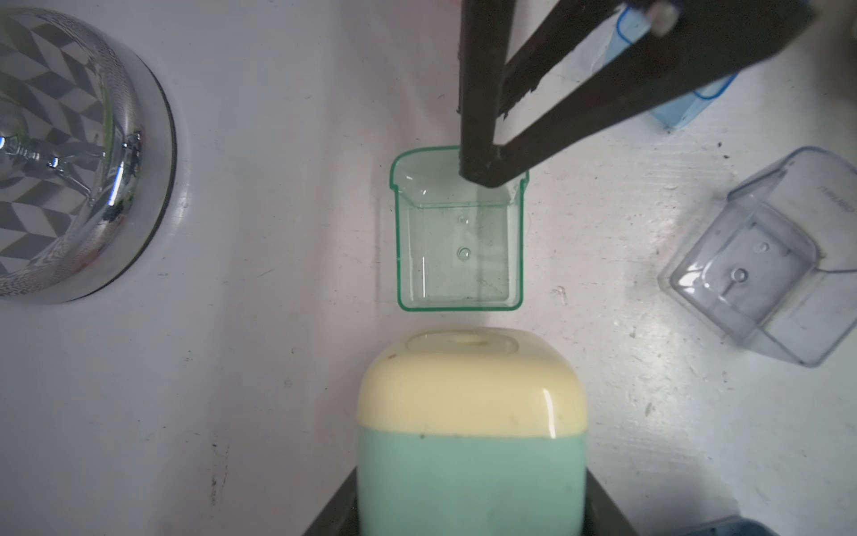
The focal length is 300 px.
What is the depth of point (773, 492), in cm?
13.1
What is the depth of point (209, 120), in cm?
17.4
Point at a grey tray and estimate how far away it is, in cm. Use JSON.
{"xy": [760, 260], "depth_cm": 13.6}
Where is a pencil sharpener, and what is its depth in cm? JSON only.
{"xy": [468, 432], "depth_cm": 7.0}
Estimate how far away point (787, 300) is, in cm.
13.4
